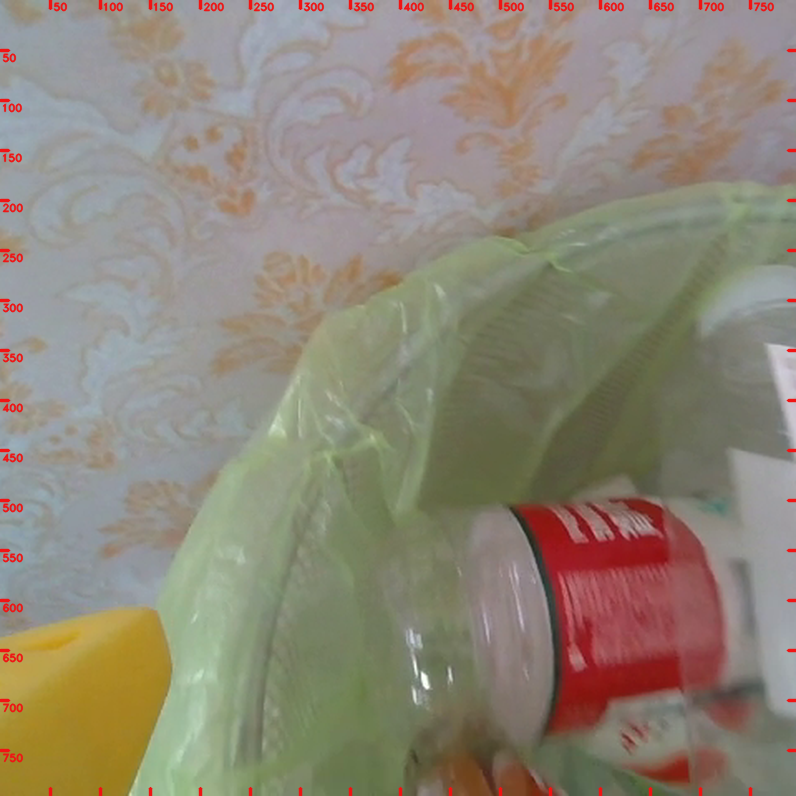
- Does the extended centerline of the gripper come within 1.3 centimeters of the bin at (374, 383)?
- no
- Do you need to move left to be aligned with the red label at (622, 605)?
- no
